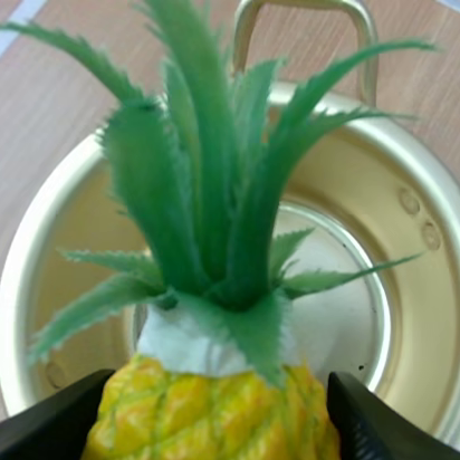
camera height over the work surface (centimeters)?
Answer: 20.9
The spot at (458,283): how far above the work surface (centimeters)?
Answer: 7.0
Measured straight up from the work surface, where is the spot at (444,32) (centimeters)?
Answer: 0.0
